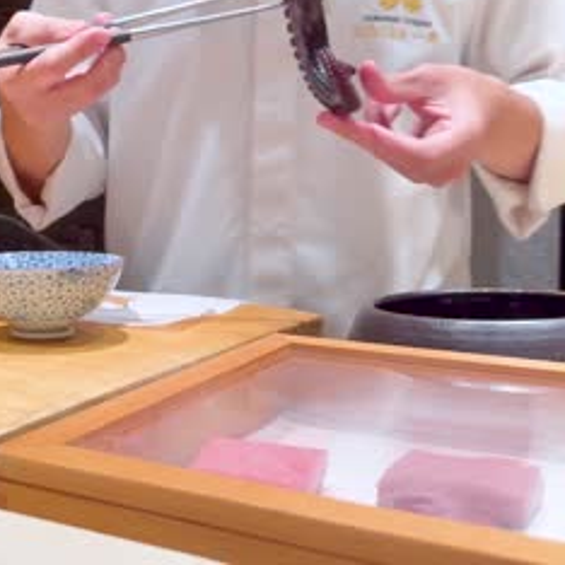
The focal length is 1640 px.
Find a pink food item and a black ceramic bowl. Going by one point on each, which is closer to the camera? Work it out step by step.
Pink food item: at (464, 488), depth ~ 81.5 cm
Black ceramic bowl: at (505, 324), depth ~ 98.3 cm
Compare the depths: 81.5 < 98.3
Answer: pink food item
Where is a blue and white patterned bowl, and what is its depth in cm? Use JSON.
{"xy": [42, 288], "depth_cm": 118.3}
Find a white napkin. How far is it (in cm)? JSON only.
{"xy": [126, 307], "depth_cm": 134.5}
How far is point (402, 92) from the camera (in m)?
1.198
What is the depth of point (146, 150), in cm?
168.9
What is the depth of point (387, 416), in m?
0.929
